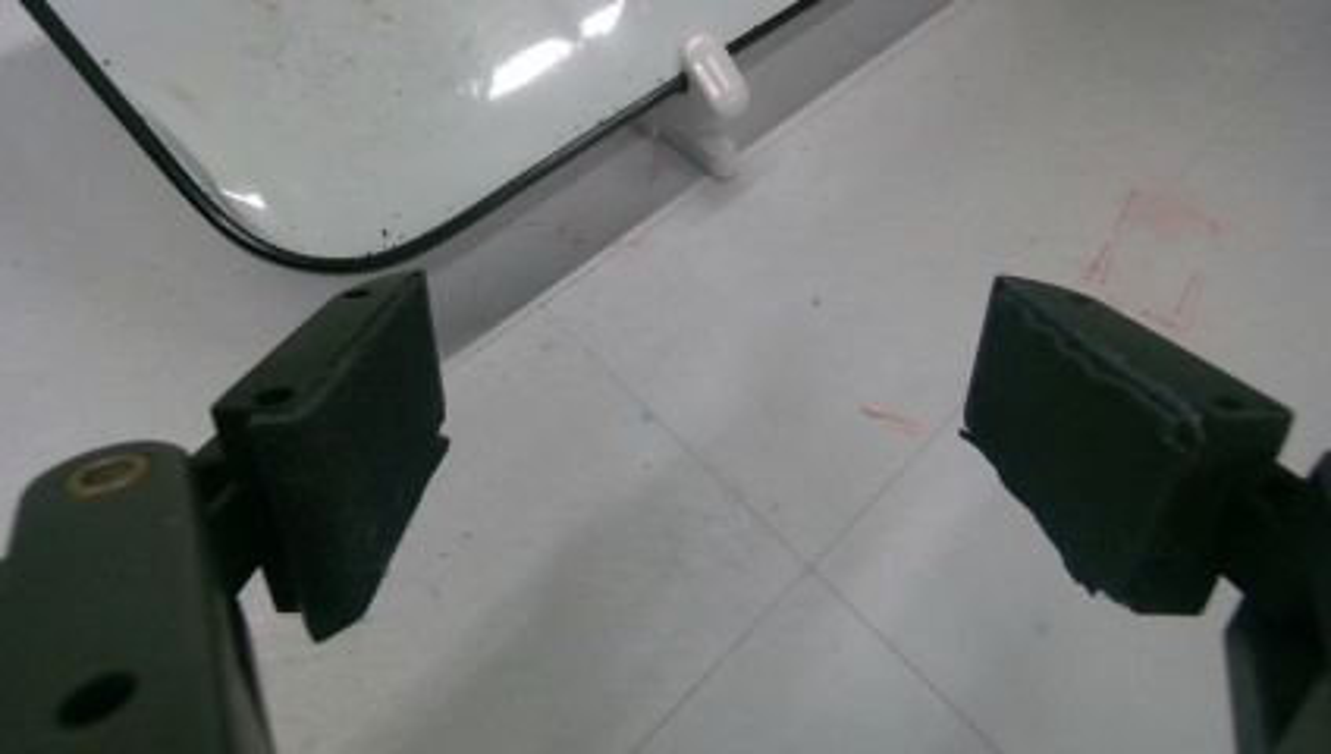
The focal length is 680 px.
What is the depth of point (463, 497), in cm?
15.2
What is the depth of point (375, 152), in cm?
14.5
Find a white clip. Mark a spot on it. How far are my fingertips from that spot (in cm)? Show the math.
Where the fingertips would meet: at (695, 347), depth ≈ 10.8 cm
White clip: at (692, 120), depth ≈ 18.9 cm
Forward = object depth − fingertip depth = 18.9 − 10.8 = 8.1 cm
Right of the fingertips ≈ 0.3 cm
Down from the fingertips ≈ -6.7 cm
Total distance = √(forward² + right² + down²) = √(8.1² + 0.3² + (-6.7)²) = 10.5 cm
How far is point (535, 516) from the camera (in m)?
0.150
